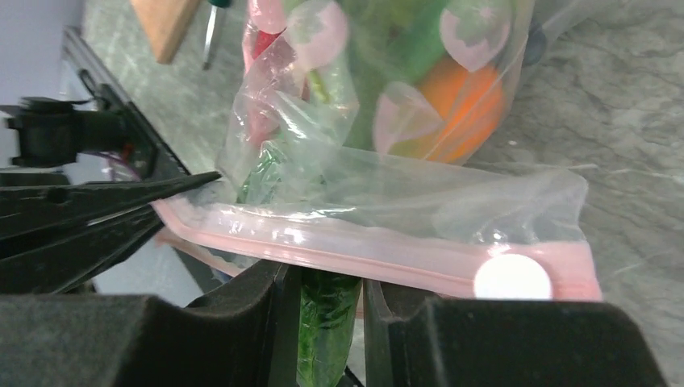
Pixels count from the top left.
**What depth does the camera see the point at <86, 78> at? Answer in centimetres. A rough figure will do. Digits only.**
62

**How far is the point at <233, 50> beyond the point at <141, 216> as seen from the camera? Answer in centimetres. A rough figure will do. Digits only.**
20

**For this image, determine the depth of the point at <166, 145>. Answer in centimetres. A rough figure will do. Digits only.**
49

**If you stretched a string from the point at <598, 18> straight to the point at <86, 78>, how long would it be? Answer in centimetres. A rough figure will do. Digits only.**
75

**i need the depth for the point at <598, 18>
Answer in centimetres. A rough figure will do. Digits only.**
19

